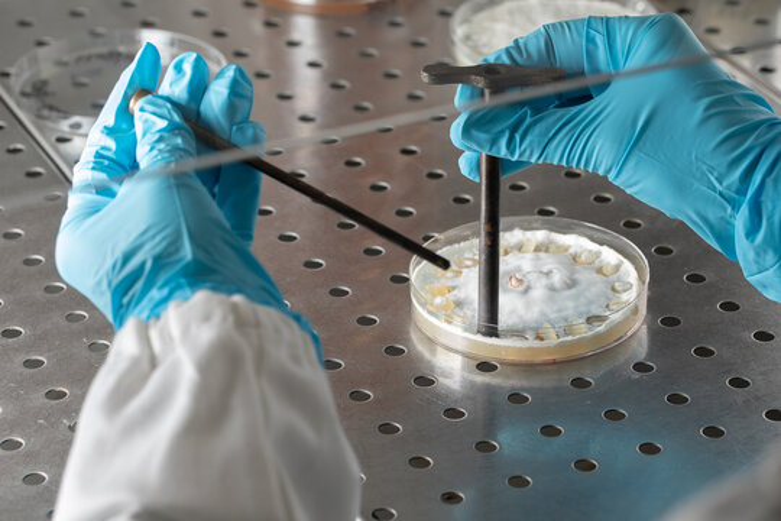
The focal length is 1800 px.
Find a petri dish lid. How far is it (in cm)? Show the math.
Position in the image: (88, 73)
Endpoints: (13, 96), (195, 38)
Apparent span = √((195 - 13)² + (96 - 38)²) = 191 px
Actual span ≈ 9.1 cm
Depth = focal length × actual span / apparent span = 1800 × 9.1 / 191 = 85.8 cm
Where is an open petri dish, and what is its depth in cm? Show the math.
Position in the image: (534, 290)
Endpoints: (412, 298), (647, 284)
Apparent span = √((647 - 412)² + (298 - 284)²) = 235 px
Actual span ≈ 9.2 cm
Depth = focal length × actual span / apparent span = 1800 × 9.2 / 235 = 70.5 cm
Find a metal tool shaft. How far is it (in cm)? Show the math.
Position in the image: (311, 193)
Endpoints: (135, 97), (447, 265)
Apparent span = √((447 - 135)² + (265 - 97)²) = 354 px
Actual span ≈ 12.5 cm
Depth = focal length × actual span / apparent span = 1800 × 12.5 / 354 = 63.6 cm
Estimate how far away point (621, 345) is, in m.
0.703
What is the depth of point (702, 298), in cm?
72.8
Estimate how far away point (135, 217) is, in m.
0.610
